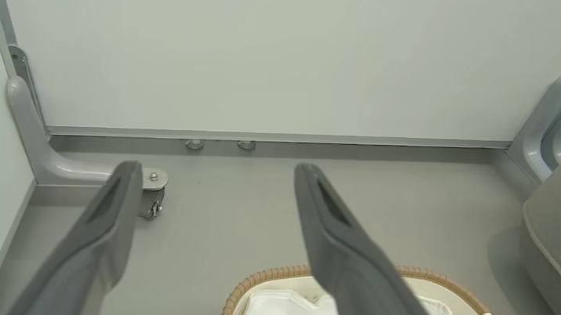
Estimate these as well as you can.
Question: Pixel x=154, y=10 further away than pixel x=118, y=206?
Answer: Yes.

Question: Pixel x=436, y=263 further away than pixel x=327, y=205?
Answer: Yes.

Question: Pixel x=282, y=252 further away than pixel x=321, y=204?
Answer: Yes.

